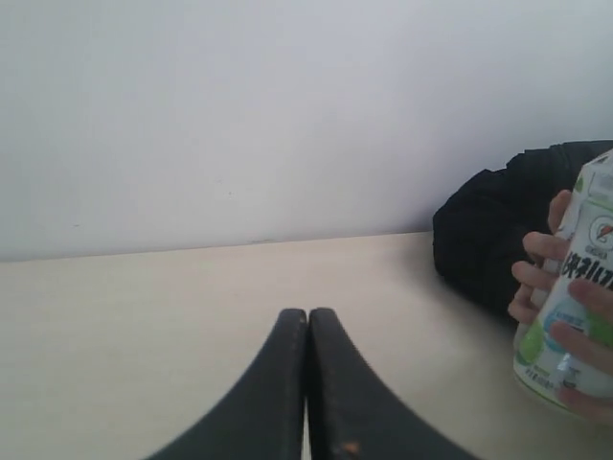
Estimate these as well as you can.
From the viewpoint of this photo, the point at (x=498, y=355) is 47 cm away.
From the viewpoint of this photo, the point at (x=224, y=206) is 69 cm away.
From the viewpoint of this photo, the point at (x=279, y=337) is 10 cm away.
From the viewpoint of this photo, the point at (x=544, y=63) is 72 cm away.
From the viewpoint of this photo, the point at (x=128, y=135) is 62 cm away.
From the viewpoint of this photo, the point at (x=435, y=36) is 66 cm away.
